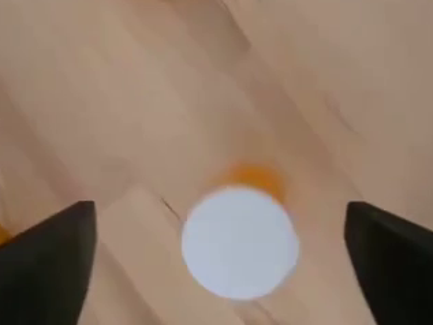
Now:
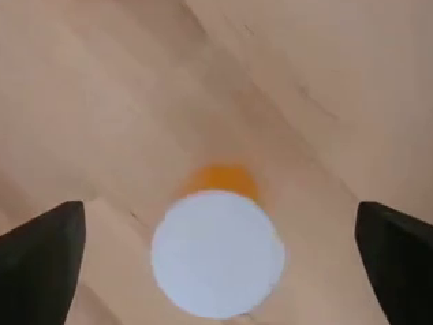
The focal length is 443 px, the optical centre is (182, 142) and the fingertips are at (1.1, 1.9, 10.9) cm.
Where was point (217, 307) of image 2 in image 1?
[239, 288]
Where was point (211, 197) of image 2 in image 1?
[237, 193]
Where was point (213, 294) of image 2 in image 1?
[236, 276]
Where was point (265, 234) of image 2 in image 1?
[282, 229]
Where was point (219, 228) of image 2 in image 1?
[243, 219]
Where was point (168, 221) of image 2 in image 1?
[198, 213]
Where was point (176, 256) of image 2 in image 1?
[204, 244]
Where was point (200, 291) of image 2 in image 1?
[224, 273]
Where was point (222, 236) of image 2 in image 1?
[245, 226]
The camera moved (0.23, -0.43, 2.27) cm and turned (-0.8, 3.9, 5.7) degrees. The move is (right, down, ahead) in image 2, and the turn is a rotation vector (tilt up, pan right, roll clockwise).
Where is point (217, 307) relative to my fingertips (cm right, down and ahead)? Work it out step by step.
Match in image 1: (239, 288)
Lens distortion: small
Corrected for the turn = (239, 288) rotated by (0.8, -3.9, -5.7) degrees = (222, 275)
Shift in y = 275 − 307 = -32 px
Pixels from centre = 275 − 142 = 133 px
Depth = (focal length × move down − pixels from centre × move ahead) ÷ shift = (443 × (-0.43) − 133 × 2.27) ÷ (-32) = (-190.49 − 301.91) ÷ (-32) = -492.4 ÷ (-32) = 15.4 cm
Right of the camera = (x − centre x) × depth ÷ focal length = (217 − 182) × 15.4 ÷ 443 = 1.2 cm
Down from the camera = (y − centre y) × depth ÷ focal length = (307 − 142) × 15.4 ÷ 443 = 5.7 cm
Offset = (right, down, depth) − fingertips = (1.2, 5.7, 15.4) − (1.1, 1.9, 10.9) = (0.1, 3.8, 4.5) cm
Between the fingers? no
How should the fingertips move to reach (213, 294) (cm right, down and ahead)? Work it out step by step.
Match in image 1: (236, 276)
Lens distortion: small
Corrected for the turn = (236, 276) rotated by (0.8, -3.9, -5.7) degrees = (218, 264)
Shift in y = 264 − 294 = -30 px
Pixels from centre = 264 − 142 = 122 px
Depth = (focal length × move down − pixels from centre × move ahead) ÷ shift = (443 × (-0.43) − 122 × 2.27) ÷ (-30) = (-190.49 − 276.94) ÷ (-30) = -467.43 ÷ (-30) = 15.6 cm
Right of the camera = (x − centre x) × depth ÷ focal length = (213 − 182) × 15.6 ÷ 443 = 1.1 cm
Down from the camera = (y − centre y) × depth ÷ focal length = (294 − 142) × 15.6 ÷ 443 = 5.4 cm
Offset = (right, down, depth) − fingertips = (1.1, 5.4, 15.6) − (1.1, 1.9, 10.9) = (0.0, 3.5, 4.7) cm
Between the fingers? no
